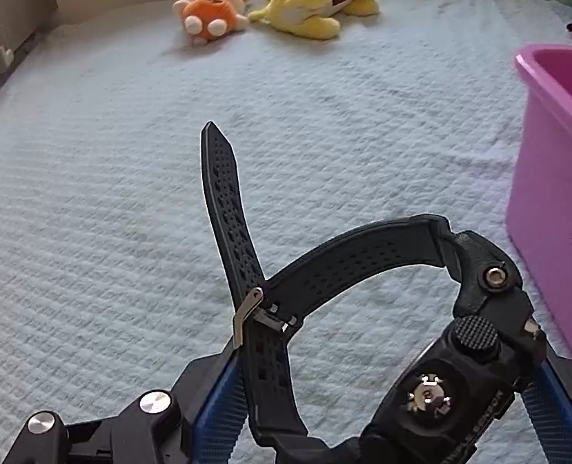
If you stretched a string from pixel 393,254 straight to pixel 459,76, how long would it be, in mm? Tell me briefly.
Estimated: 621 mm.
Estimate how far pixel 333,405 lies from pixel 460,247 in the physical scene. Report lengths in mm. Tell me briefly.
It comes to 254 mm.
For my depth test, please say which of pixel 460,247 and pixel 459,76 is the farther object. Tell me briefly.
That would be pixel 459,76.
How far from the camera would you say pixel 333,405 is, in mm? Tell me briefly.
Close to 302 mm.
